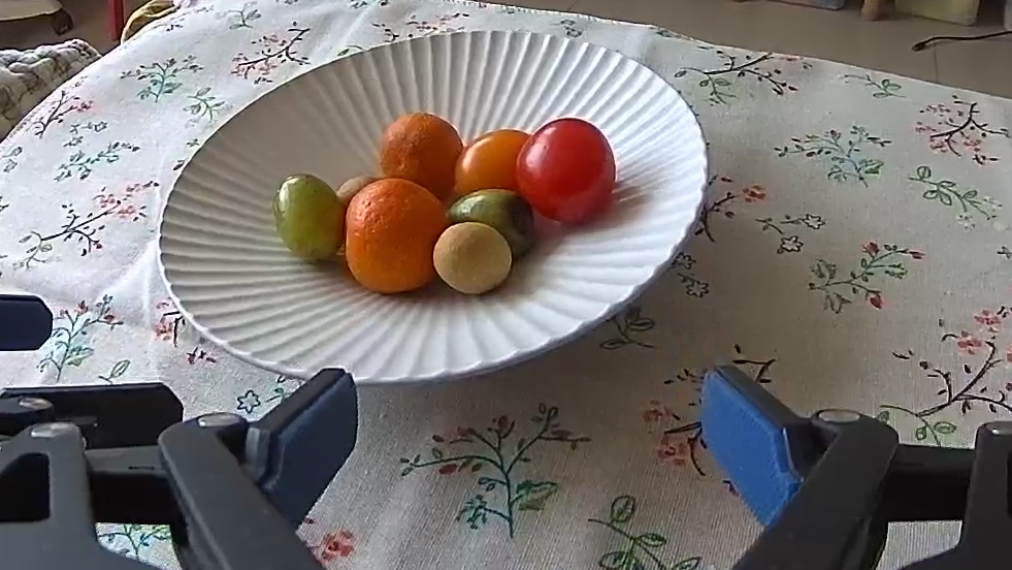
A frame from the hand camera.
If the red tomato at (565,165) tows the green fruit at (307,212) behind it, which way is the pair heading in the image, right or left? Answer: right
If a tracker's offset is estimated x minus true x (rightward positive), and it put the estimate on the green fruit at (307,212) when the truth was the red tomato at (565,165), is the offset positive or negative? Answer: negative
